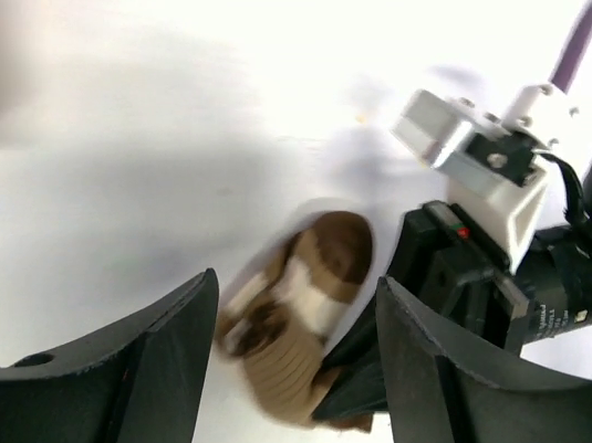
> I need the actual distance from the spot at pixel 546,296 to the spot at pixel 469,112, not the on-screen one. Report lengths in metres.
They're about 0.101 metres apart.
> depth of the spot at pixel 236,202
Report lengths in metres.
Around 0.239 metres.
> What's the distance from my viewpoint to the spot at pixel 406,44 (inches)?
12.1 inches, roughly.
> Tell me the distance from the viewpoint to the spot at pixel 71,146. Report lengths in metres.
It's 0.190 metres away.
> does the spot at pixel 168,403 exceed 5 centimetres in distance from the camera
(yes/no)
Yes.
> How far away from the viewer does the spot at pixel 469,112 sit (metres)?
Estimated at 0.170 metres.
